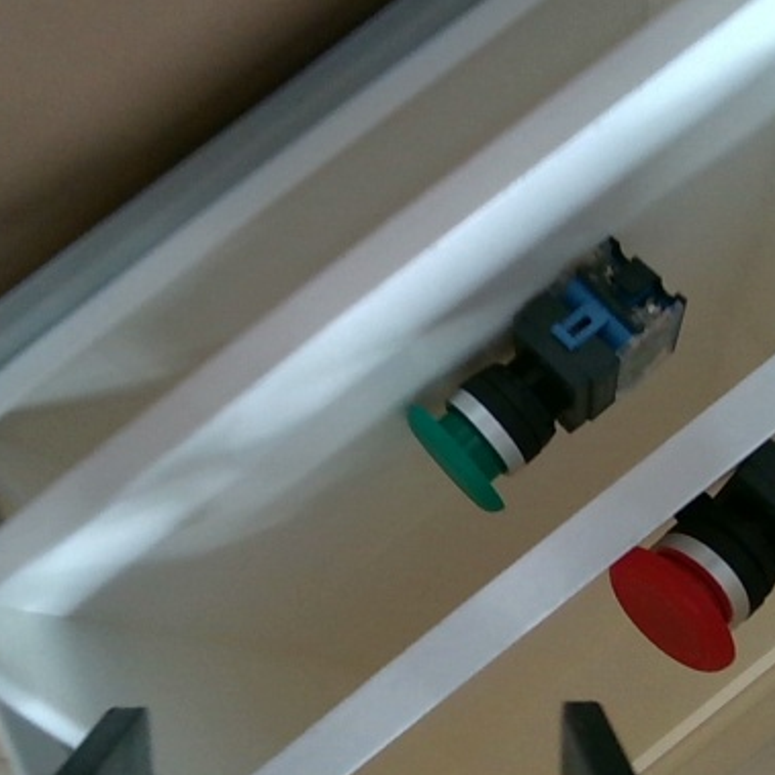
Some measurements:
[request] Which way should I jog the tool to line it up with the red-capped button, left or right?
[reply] Right, no doubt.
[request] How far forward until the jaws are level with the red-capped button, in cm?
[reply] 3.1 cm in the pointing direction.
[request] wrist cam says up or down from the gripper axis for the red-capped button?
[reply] I'd say up.
